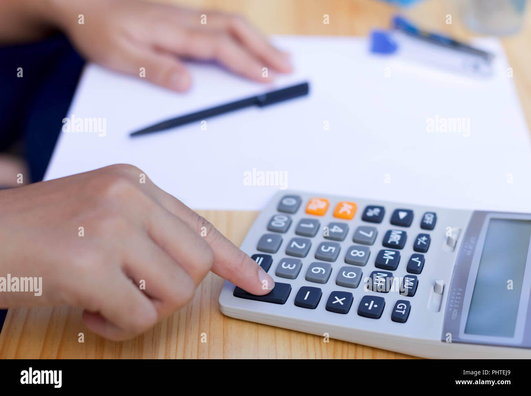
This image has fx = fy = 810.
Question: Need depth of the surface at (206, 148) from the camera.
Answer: 55.4cm.

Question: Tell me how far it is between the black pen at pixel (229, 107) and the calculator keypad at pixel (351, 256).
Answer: Roughly 19.1cm.

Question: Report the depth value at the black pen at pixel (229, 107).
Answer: The depth is 58.8cm.

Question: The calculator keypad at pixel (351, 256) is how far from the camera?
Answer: That's 44.2cm.

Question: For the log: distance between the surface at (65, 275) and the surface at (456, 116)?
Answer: They're about 31.4cm apart.

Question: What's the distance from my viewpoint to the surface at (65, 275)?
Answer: The depth is 39.3cm.

